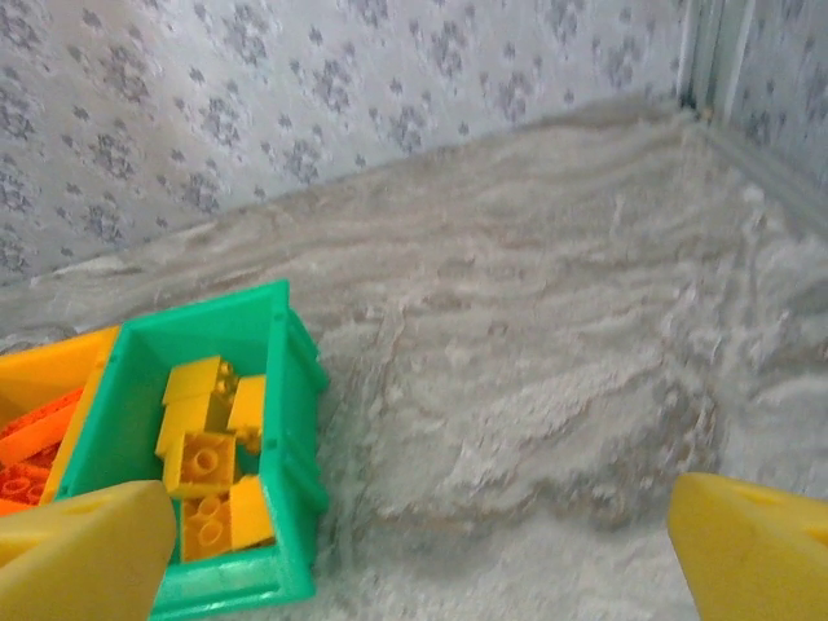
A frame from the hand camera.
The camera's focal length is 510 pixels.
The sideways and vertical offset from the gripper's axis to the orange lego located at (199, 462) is 13cm left and 13cm down.
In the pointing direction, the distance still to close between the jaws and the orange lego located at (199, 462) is 16cm.
